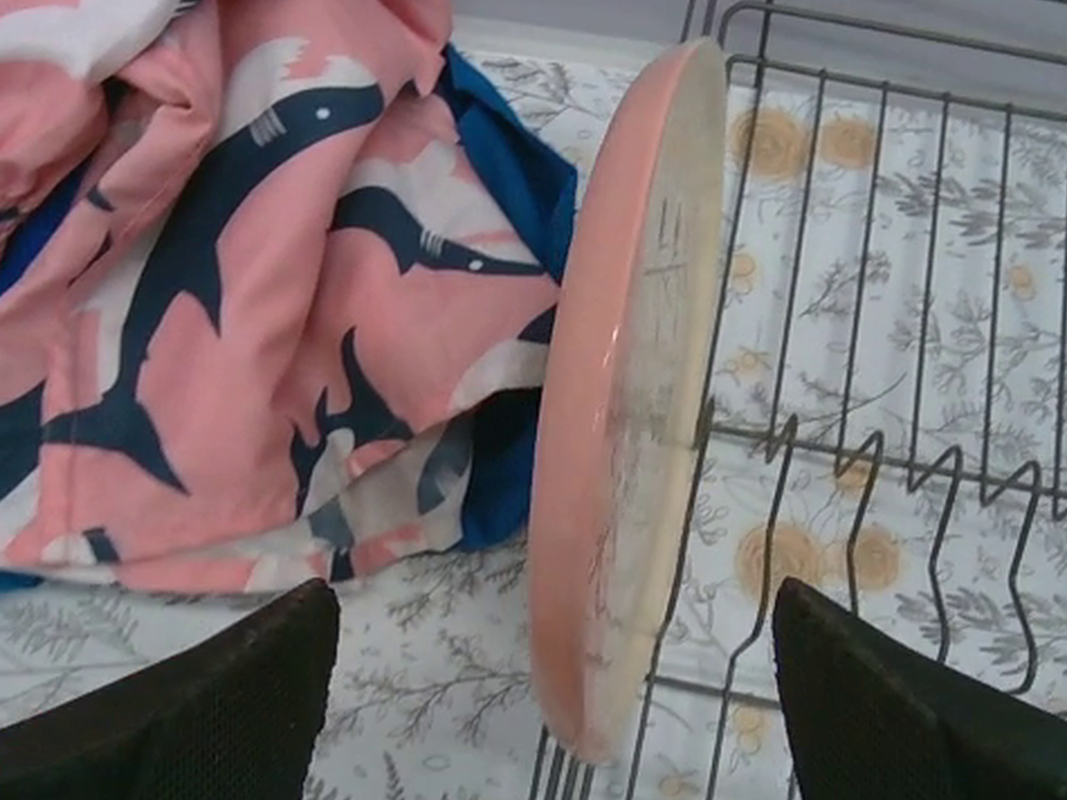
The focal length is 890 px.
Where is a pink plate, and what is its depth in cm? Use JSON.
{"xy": [641, 275], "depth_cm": 18.6}
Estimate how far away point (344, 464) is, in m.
0.330
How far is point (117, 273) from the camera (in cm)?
29.5
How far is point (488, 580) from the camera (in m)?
0.364
